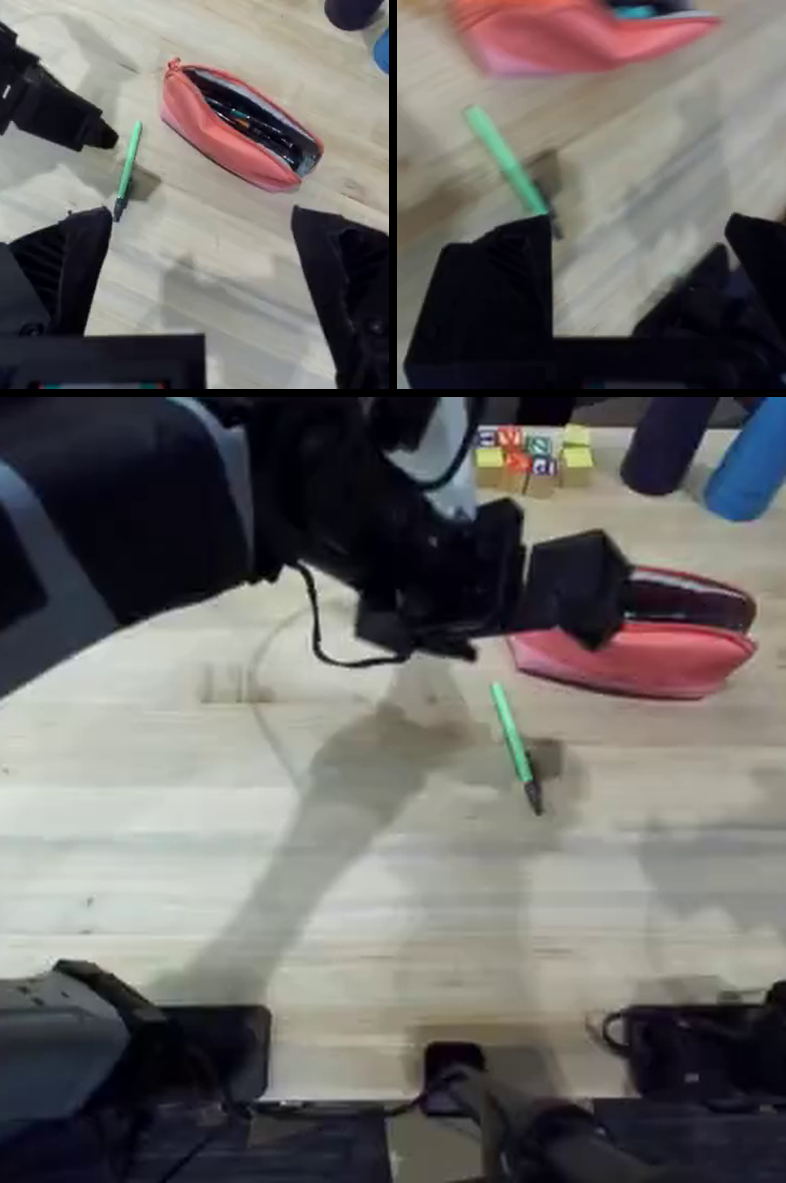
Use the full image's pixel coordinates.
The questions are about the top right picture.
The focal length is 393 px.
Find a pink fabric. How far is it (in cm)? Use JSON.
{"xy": [565, 32], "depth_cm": 26.1}
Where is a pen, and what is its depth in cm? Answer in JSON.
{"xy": [503, 155], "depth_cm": 31.8}
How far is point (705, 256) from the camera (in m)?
0.549
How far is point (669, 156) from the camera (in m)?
0.466
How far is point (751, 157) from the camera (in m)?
0.589
